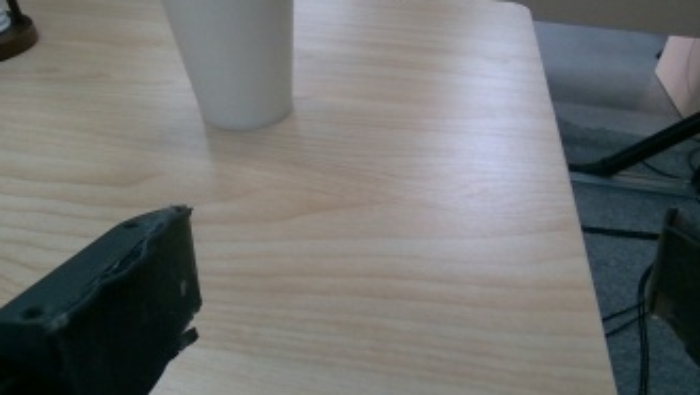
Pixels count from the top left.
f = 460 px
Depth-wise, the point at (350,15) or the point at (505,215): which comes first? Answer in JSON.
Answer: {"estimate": "point at (505,215)"}
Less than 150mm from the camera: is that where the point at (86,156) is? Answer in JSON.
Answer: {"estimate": false}
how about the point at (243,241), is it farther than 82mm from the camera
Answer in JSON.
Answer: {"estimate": true}
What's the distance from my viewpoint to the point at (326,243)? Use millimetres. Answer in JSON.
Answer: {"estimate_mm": 192}
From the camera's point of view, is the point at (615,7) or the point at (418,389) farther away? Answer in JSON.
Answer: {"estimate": "point at (615,7)"}
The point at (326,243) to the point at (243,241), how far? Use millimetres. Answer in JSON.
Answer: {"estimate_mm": 34}
